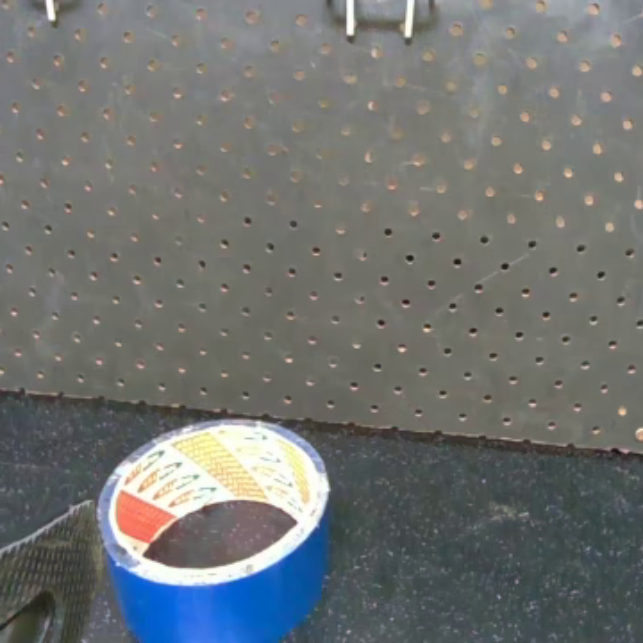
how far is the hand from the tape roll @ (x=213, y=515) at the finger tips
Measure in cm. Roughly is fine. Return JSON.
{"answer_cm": 22}
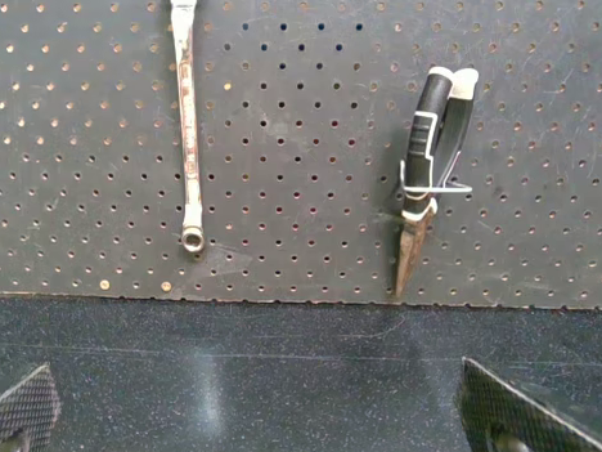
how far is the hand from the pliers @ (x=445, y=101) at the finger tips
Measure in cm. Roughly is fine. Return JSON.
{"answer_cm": 25}
